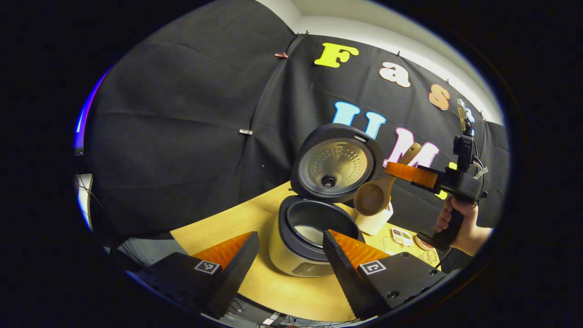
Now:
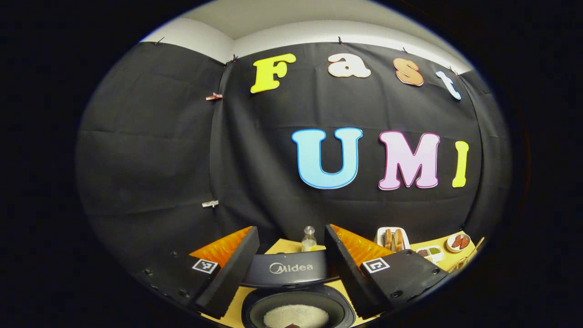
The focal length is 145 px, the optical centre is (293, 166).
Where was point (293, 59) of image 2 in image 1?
[356, 53]
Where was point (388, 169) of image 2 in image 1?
[393, 154]
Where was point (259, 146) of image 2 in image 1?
[307, 102]
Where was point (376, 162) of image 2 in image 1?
[387, 145]
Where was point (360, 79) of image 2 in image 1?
[400, 87]
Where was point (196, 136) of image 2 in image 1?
[257, 77]
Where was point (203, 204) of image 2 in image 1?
[240, 130]
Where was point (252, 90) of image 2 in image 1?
[316, 62]
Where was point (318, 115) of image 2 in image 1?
[359, 97]
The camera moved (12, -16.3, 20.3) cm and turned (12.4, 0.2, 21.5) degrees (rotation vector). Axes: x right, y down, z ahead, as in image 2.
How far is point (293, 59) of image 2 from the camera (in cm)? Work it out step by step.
In image 1: (356, 53)
Lens distortion: too large to triangulate
Estimated depth ≈ 66.7 cm
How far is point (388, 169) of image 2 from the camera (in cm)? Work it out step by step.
In image 1: (393, 154)
Lens distortion: too large to triangulate
Estimated depth ≈ 54.8 cm
